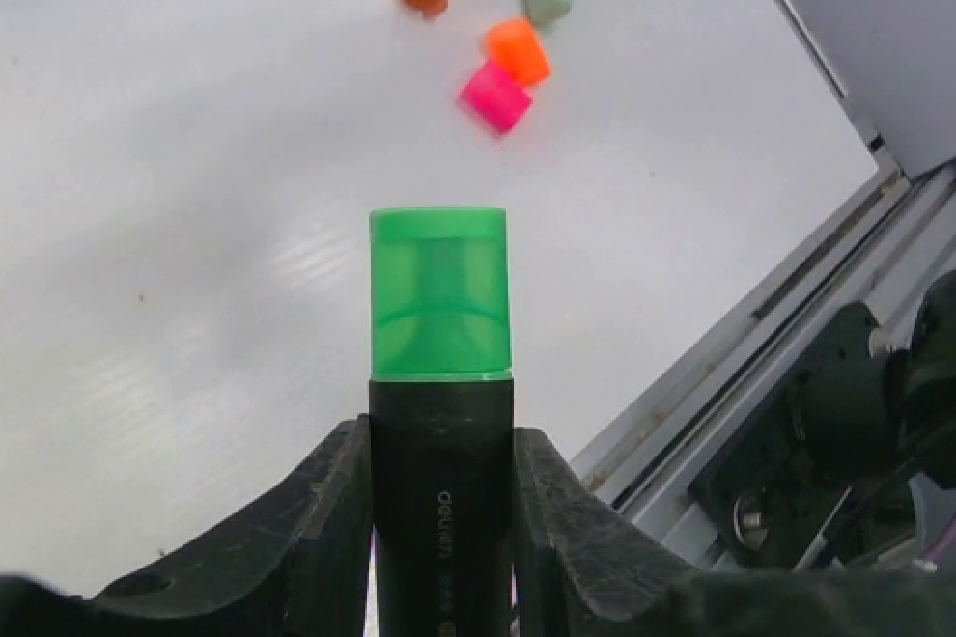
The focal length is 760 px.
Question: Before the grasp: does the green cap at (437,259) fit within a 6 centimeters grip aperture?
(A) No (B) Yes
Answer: (B)

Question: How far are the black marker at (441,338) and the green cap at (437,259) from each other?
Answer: 1.4 centimeters

